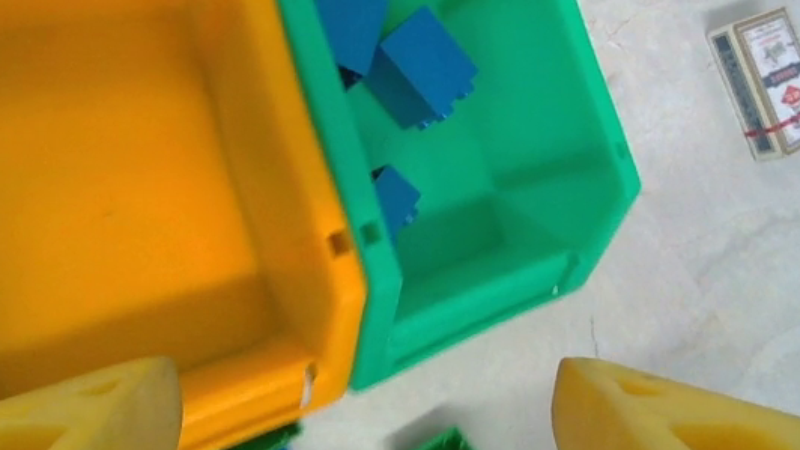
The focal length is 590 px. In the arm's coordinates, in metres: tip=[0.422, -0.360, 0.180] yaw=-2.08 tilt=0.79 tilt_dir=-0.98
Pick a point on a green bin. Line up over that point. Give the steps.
Green bin: at (573, 127)
Spot straight below the gripper: (202, 344)
Offset right in the picture ≈ 0.131 m
Offset up in the picture ≈ 0.082 m
Picture right, in the arm's axes = (cos(yaw), sin(yaw)) = (cos(-2.08), sin(-2.08)) = (-0.487, -0.873)
Picture up, in the arm's axes = (-sin(yaw), cos(yaw)) = (0.873, -0.487)
Move = offset right × picture right + offset up × picture up = 0.131 × (-0.487, -0.873) + 0.082 × (0.873, -0.487) = (0.008, -0.154) m
Goal = tip + move = (0.422, -0.360) + (0.008, -0.154) = (0.430, -0.514) m
Distance to move = √(0.008² + (-0.154)²) = 0.154 m
Lined up before the move (within 0.02 m)? 0.154 ≥ 0.02, so no
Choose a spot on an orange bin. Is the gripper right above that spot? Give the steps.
Orange bin: at (84, 167)
Spot straight below the gripper: (202, 344)
Offset right in the picture ≈ -0.046 m
Offset up in the picture ≈ 0.065 m
Picture right, in the arm's axes = (cos(yaw), sin(yaw)) = (cos(-2.08), sin(-2.08)) = (-0.487, -0.873)
Picture up, in the arm's axes = (-sin(yaw), cos(yaw)) = (0.873, -0.487)
Move = offset right × picture right + offset up × picture up = -0.046 × (-0.487, -0.873) + 0.065 × (0.873, -0.487) = (0.079, 0.009) m
Goal = tip + move = (0.422, -0.360) + (0.079, 0.009) = (0.501, -0.351) m
Distance to move = √(0.079² + 0.009²) = 0.080 m
Lined up (within 0.02 m)? 0.080 ≥ 0.02, so no
